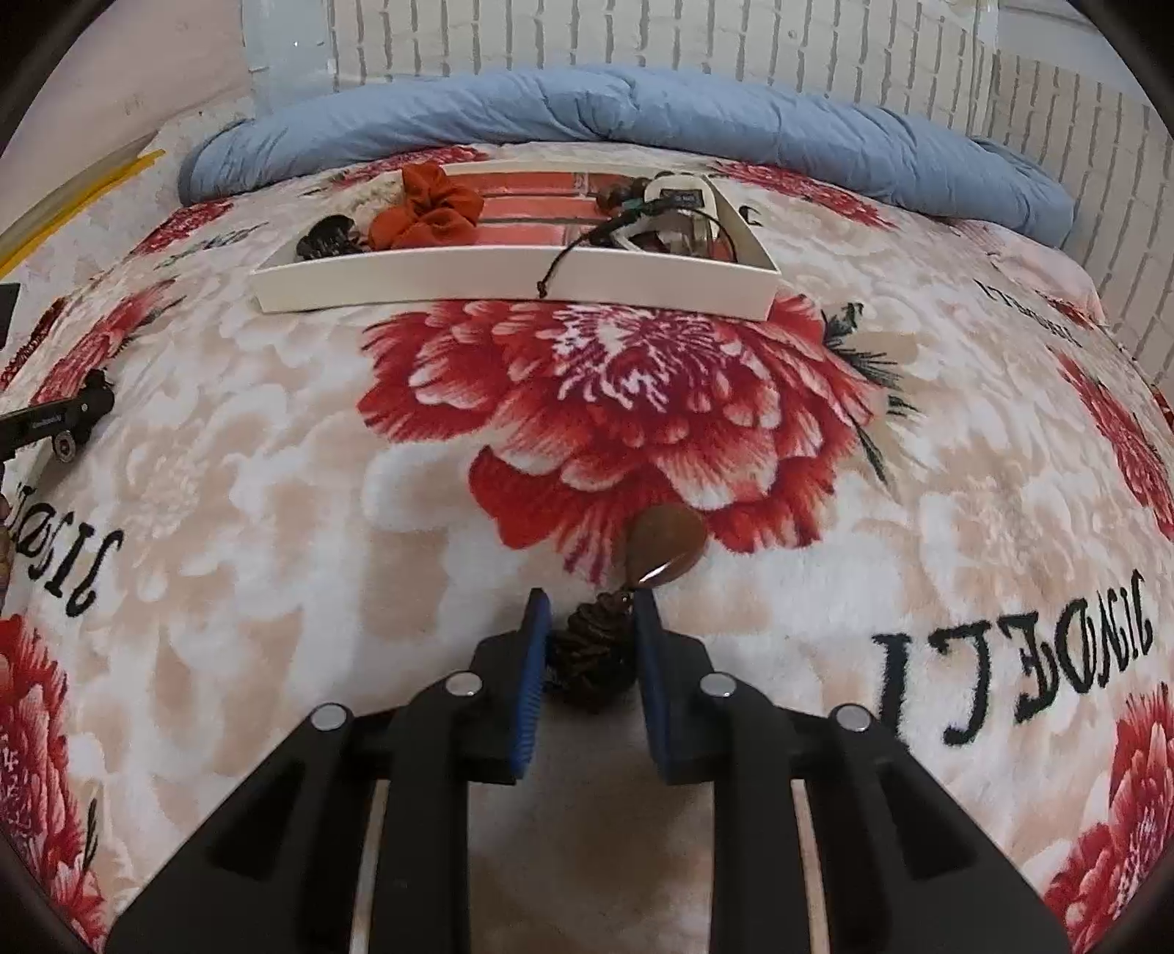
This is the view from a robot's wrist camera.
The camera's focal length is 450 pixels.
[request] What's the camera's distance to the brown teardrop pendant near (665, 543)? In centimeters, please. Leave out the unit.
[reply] 14.2
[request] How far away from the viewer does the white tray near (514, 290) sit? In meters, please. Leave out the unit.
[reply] 0.235
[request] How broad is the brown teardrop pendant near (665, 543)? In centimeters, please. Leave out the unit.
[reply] 2.9
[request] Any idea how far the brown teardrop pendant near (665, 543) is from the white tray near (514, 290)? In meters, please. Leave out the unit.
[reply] 0.171
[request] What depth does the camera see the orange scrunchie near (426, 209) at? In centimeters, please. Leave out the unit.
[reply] 25.2
